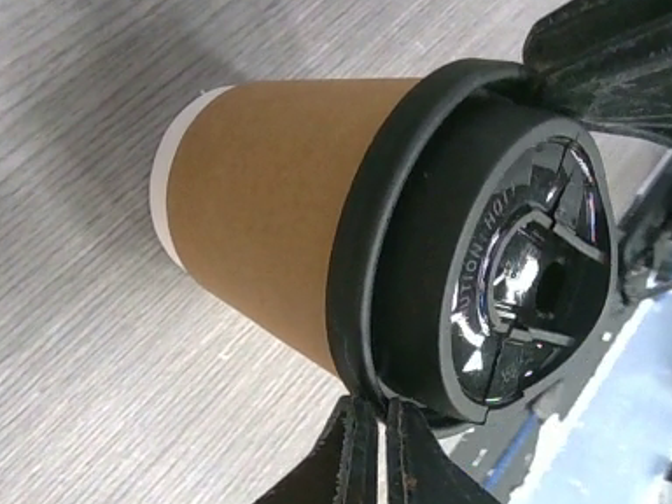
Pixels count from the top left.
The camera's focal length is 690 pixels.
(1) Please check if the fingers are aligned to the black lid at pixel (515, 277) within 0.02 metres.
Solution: Nope
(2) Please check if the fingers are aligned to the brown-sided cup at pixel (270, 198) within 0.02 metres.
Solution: Nope
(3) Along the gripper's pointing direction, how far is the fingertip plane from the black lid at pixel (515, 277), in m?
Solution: 0.022 metres
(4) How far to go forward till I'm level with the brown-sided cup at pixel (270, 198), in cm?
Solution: 3.4 centimetres
